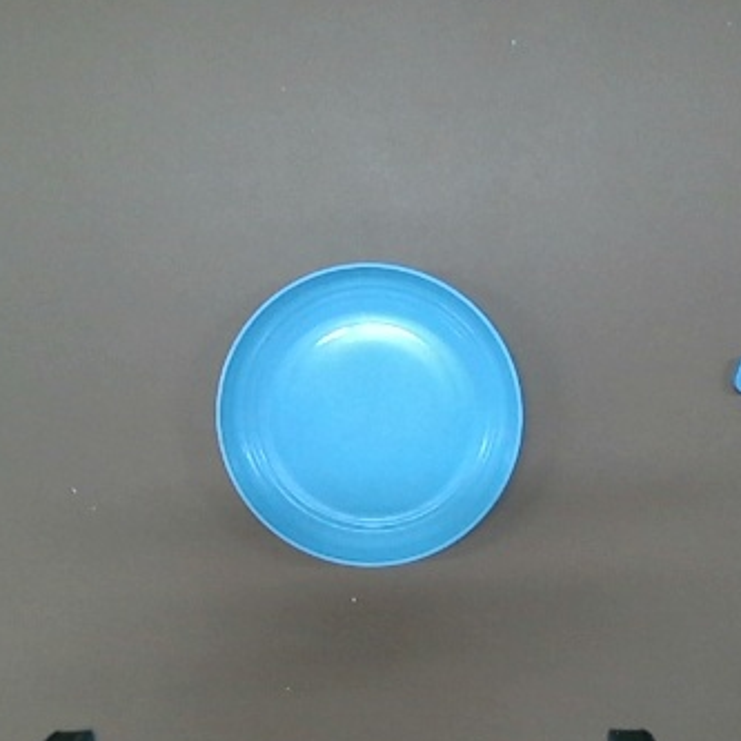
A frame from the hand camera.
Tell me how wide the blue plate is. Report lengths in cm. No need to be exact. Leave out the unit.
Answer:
20
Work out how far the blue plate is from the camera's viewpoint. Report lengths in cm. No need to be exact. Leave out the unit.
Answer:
57
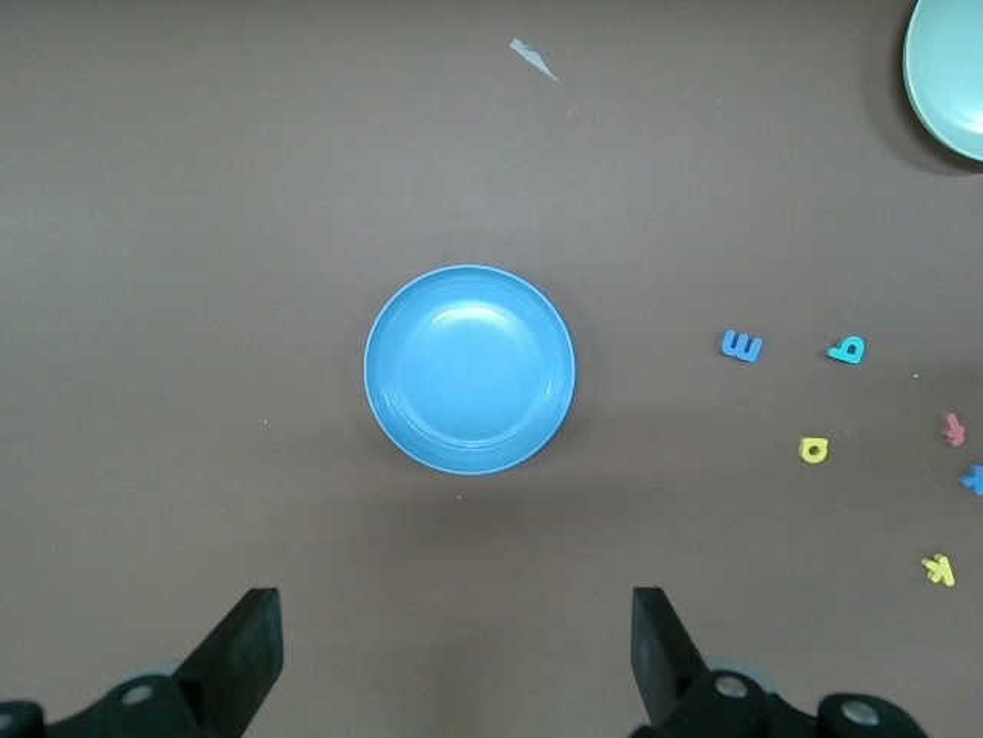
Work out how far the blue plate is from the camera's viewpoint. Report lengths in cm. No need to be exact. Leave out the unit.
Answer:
57
